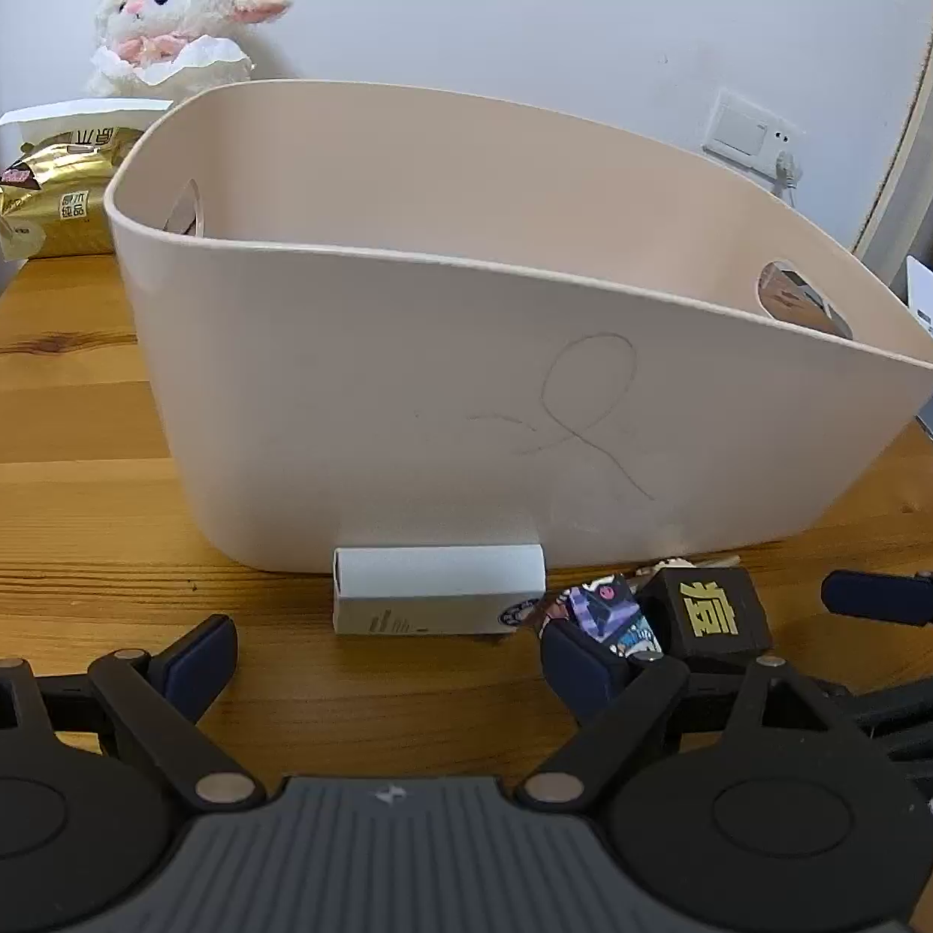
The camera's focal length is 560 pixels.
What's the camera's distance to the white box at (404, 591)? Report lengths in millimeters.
144mm
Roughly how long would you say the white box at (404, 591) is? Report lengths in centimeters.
5.7cm
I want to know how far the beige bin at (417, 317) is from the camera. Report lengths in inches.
3.6in
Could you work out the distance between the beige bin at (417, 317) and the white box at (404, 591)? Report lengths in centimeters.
7.7cm
